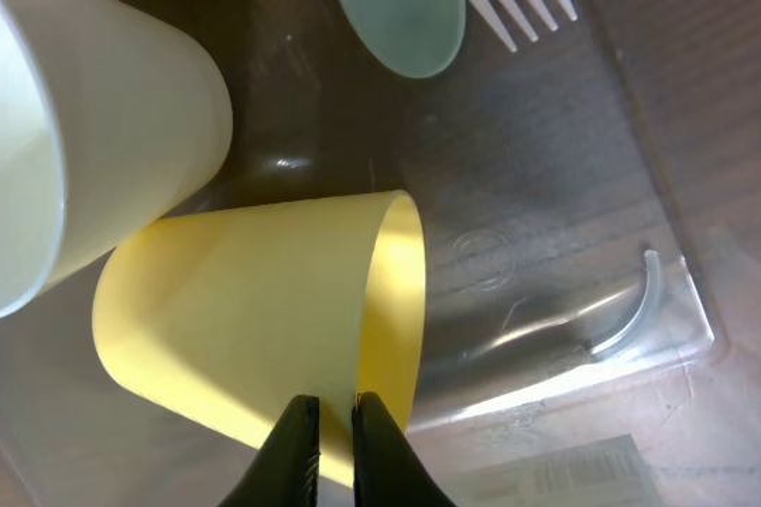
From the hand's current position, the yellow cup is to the left.
